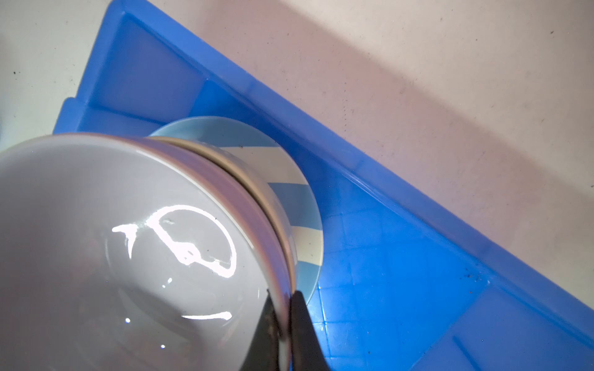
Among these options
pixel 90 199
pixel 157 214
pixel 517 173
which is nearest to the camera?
pixel 90 199

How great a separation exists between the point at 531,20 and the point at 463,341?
258 millimetres

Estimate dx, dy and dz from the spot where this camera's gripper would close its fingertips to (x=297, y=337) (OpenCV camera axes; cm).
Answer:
(0.5, -0.4, -2.7)

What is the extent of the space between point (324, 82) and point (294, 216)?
126 mm

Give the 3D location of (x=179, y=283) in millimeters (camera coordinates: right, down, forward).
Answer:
(-70, 61, 136)

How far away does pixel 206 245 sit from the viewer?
12.9 cm

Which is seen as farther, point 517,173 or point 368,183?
point 517,173

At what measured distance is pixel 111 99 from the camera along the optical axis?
15.3 centimetres

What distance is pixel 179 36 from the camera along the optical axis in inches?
4.90

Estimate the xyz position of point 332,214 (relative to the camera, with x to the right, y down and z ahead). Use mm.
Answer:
(47, 28, 209)

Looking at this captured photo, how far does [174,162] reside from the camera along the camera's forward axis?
0.073 metres

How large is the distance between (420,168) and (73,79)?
0.407 meters

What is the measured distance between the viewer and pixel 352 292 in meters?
0.214

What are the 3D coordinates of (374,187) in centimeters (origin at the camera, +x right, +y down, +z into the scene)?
(4.9, 0.2, 11.4)

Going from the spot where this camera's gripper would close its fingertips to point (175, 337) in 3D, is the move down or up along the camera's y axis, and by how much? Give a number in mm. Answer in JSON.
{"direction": "down", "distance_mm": 44}

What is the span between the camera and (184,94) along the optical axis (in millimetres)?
205

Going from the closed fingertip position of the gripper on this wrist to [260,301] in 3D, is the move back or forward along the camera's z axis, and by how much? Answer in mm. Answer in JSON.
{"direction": "forward", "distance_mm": 29}

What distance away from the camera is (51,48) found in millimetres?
257

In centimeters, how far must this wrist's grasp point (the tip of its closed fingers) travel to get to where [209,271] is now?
6.1

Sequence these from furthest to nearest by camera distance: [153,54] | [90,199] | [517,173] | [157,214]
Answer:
[517,173], [153,54], [157,214], [90,199]

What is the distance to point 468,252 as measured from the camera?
0.348 ft

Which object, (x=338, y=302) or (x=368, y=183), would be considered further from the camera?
(x=338, y=302)

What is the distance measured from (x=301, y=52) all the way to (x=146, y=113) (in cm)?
15.2

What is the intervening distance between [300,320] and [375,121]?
17.9cm

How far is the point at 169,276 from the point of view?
0.446 ft

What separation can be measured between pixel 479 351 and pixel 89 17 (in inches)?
19.77

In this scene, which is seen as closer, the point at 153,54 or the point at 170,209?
the point at 170,209
